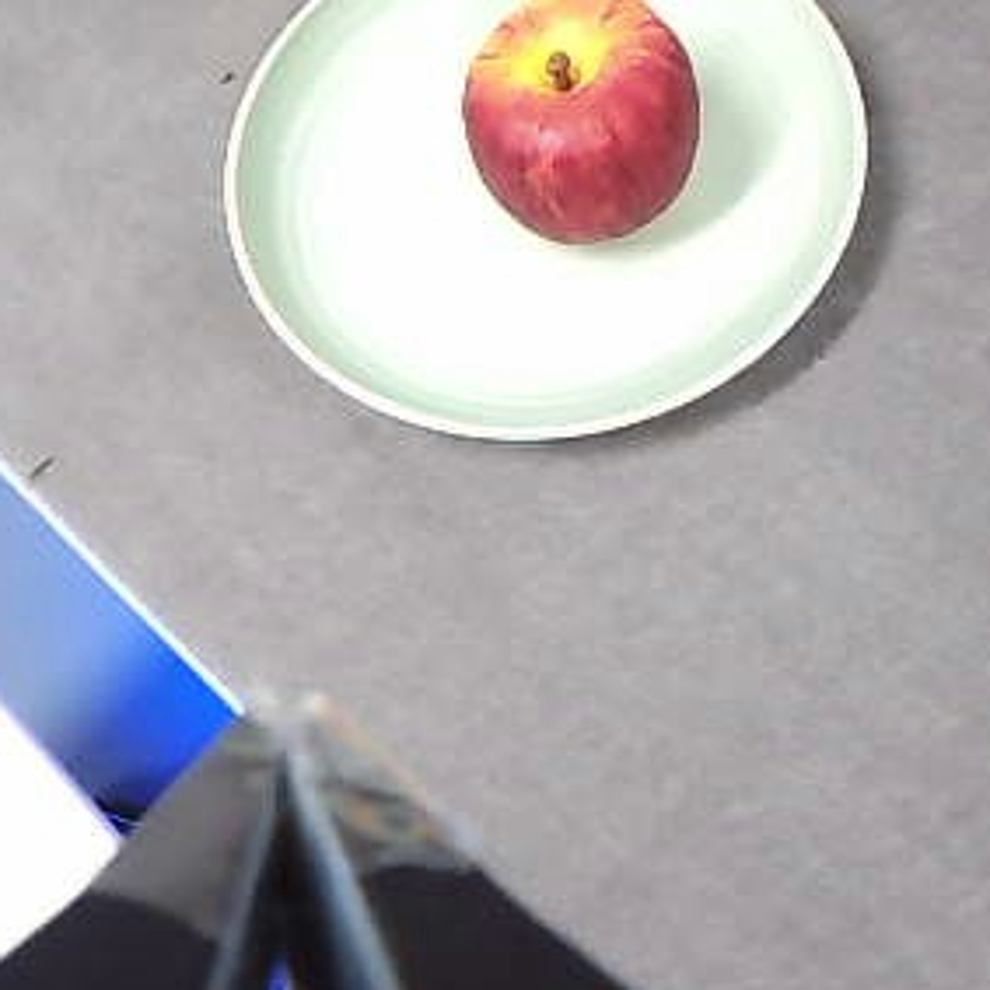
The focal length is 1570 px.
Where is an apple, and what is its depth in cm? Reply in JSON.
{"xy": [582, 106], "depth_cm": 44.9}
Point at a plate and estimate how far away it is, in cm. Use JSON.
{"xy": [449, 316], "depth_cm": 50.9}
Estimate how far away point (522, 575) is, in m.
0.47
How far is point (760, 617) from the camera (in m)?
0.45
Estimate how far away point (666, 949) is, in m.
0.42
